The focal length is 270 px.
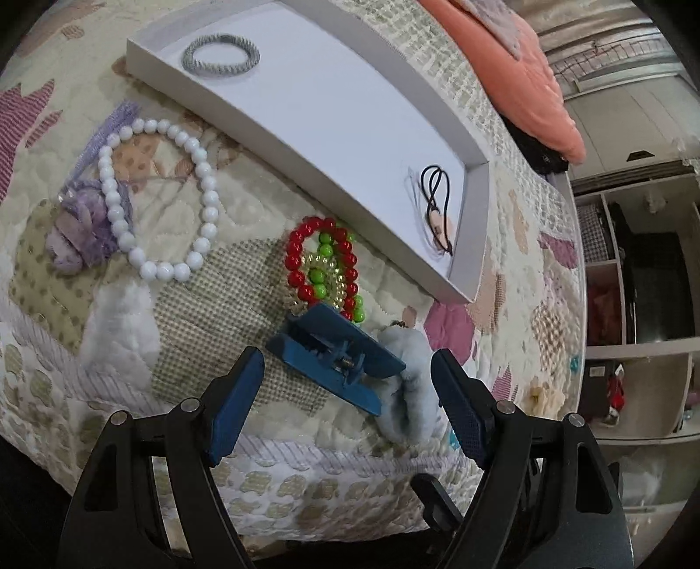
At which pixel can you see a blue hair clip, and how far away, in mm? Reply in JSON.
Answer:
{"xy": [337, 363], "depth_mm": 133}

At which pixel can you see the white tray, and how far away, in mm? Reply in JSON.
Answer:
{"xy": [245, 118], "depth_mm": 118}

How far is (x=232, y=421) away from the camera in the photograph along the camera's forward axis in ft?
0.252

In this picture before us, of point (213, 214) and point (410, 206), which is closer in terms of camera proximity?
point (213, 214)

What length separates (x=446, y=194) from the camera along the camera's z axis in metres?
0.262

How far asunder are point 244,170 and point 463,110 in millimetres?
416

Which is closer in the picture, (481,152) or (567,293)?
(481,152)

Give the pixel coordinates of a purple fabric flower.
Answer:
(81, 237)

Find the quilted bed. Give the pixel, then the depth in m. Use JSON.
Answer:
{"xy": [184, 333], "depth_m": 0.120}

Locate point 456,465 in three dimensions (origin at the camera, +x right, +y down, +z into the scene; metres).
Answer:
(0.123, 0.201, 0.236)

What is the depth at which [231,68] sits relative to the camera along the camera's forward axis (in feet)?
0.444

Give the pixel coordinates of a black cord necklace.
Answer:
(438, 206)

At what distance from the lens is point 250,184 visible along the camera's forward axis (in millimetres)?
149

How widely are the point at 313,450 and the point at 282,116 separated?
0.754ft

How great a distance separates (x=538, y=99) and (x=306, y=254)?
0.702 meters

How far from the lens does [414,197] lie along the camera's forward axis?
0.233 meters

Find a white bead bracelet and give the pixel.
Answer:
[158,201]

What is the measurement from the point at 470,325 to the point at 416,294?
87 millimetres

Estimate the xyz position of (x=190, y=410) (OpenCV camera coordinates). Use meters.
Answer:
(-0.049, 0.039, 0.069)

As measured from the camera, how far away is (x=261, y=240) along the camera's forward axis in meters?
0.151

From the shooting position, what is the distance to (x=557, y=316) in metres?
0.430

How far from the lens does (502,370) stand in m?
0.309

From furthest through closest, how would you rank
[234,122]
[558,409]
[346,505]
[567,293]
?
[567,293] > [558,409] > [346,505] > [234,122]
